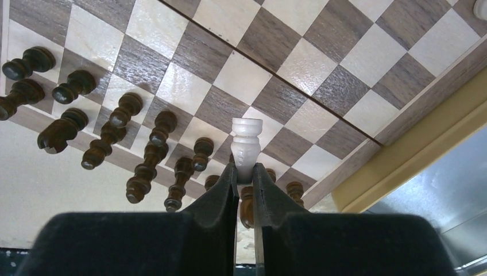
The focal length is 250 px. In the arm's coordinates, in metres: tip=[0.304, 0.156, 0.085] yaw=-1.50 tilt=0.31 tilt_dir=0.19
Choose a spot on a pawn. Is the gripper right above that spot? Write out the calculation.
Pawn: pixel (38, 60)
Where the gripper would land: (248, 125)
Error right in the image ≈ -0.131 m
Error up in the image ≈ 0.052 m
Image right, in the arm's axes = (cos(yaw), sin(yaw)) = (cos(-1.50), sin(-1.50)) = (0.071, -0.997)
Image up, in the arm's axes = (-sin(yaw), cos(yaw)) = (0.997, 0.071)
Move = error right · image right + error up · image up = -0.131 · (0.071, -0.997) + 0.052 · (0.997, 0.071) = (0.043, 0.134) m
New position = tip + move = (0.304, 0.156) + (0.043, 0.134) = (0.347, 0.290) m
Distance to move = √(0.043² + 0.134²) = 0.141 m
Lined up (within 0.02 m)? 0.141 ≥ 0.02, so no
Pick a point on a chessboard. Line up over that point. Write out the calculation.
Chessboard: pixel (315, 66)
Where the gripper would land: (248, 125)
Error right in the image ≈ 0.044 m
Error up in the image ≈ 0.046 m
Image right, in the arm's axes = (cos(yaw), sin(yaw)) = (cos(-1.50), sin(-1.50)) = (0.071, -0.997)
Image up, in the arm's axes = (-sin(yaw), cos(yaw)) = (0.997, 0.071)
Move = error right · image right + error up · image up = 0.044 · (0.071, -0.997) + 0.046 · (0.997, 0.071) = (0.049, -0.041) m
New position = tip + move = (0.304, 0.156) + (0.049, -0.041) = (0.353, 0.115) m
Distance to move = √(0.049² + (-0.041)²) = 0.064 m
Lined up to begin with (within 0.02 m)? 0.064 ≥ 0.02, so no
